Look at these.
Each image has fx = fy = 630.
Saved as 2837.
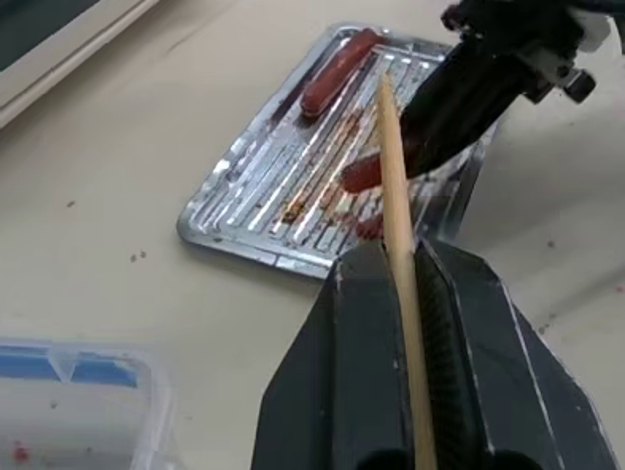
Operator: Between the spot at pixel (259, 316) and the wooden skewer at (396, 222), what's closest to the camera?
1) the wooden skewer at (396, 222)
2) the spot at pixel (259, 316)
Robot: 1
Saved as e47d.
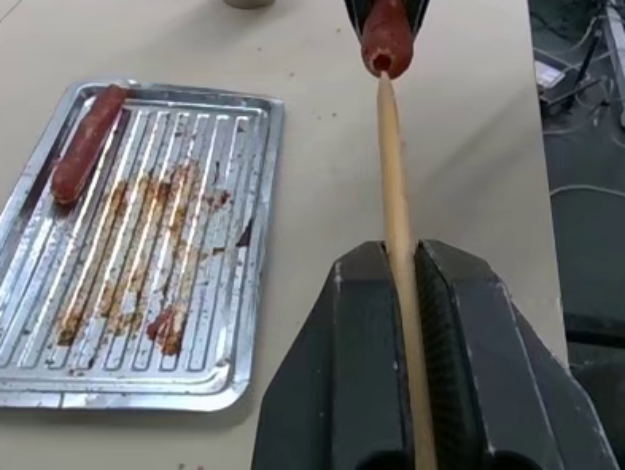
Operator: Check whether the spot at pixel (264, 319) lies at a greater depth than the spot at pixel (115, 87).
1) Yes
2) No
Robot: 2
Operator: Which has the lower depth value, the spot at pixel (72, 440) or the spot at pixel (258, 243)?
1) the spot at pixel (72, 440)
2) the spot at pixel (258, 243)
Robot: 1
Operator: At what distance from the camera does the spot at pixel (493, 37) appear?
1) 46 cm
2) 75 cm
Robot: 1
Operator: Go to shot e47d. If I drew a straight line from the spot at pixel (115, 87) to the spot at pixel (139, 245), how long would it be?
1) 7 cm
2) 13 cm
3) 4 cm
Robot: 2
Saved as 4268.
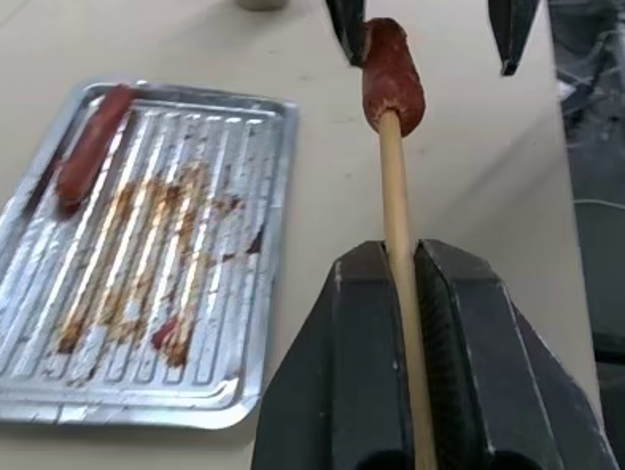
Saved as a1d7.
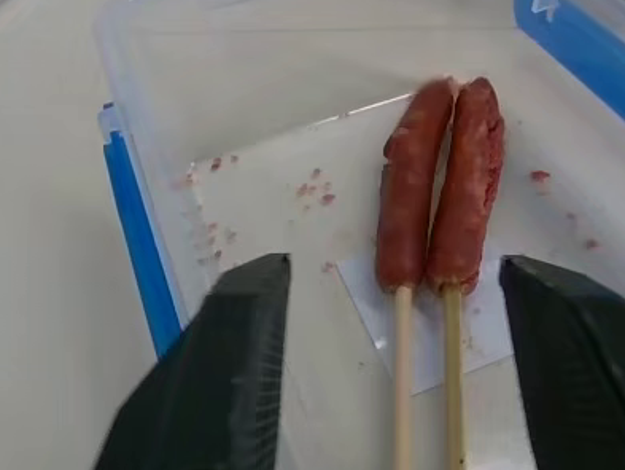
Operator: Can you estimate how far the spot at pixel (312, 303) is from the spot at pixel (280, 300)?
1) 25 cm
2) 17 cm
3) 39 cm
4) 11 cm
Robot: 4
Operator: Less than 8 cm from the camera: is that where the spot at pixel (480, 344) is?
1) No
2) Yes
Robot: 1
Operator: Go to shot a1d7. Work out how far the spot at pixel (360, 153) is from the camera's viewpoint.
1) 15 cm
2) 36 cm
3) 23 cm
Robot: 3
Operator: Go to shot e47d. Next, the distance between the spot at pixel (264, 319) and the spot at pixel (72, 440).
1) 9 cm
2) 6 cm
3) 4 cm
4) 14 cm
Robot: 1
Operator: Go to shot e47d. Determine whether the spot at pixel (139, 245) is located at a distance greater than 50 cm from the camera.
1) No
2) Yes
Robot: 1
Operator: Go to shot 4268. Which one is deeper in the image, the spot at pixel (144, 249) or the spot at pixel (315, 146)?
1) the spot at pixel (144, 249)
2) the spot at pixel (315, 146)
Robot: 2
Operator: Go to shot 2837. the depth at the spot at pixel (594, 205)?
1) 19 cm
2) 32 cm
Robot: 2
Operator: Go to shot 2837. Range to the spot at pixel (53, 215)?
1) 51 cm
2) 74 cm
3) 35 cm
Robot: 3
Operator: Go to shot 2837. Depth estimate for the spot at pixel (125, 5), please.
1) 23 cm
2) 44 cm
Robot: 2
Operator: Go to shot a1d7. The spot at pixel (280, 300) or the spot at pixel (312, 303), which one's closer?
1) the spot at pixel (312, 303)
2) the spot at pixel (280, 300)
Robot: 2
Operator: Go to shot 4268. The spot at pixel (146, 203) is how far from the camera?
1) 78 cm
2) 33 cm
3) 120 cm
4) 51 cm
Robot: 2
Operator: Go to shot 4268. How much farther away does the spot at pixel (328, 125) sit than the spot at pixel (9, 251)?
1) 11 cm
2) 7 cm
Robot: 2
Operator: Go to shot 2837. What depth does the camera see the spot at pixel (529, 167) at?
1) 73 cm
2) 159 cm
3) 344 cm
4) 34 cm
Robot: 4
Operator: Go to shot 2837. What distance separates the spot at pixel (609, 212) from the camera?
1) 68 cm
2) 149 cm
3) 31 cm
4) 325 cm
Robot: 3
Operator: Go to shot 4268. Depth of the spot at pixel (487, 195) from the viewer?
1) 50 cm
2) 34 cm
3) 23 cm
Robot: 2
